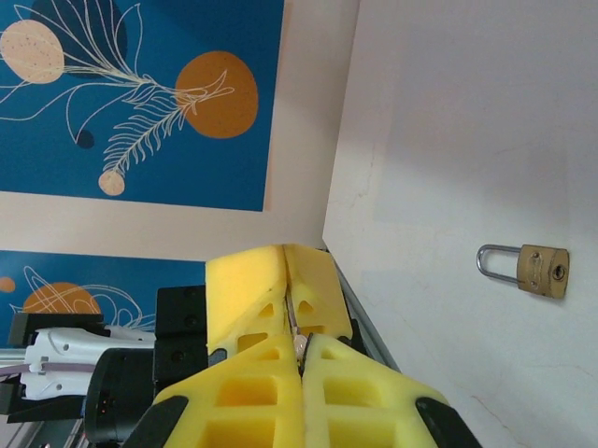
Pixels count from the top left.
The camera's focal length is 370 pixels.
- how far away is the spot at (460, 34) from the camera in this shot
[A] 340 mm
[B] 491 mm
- A
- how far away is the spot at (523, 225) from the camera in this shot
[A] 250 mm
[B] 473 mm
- A
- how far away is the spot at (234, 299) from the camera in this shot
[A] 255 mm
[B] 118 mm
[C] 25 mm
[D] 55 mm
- B
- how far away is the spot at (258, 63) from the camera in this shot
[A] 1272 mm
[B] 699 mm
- B
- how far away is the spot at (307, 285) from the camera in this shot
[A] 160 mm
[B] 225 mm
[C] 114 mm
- C
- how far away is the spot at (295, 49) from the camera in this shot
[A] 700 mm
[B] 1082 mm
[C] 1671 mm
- A
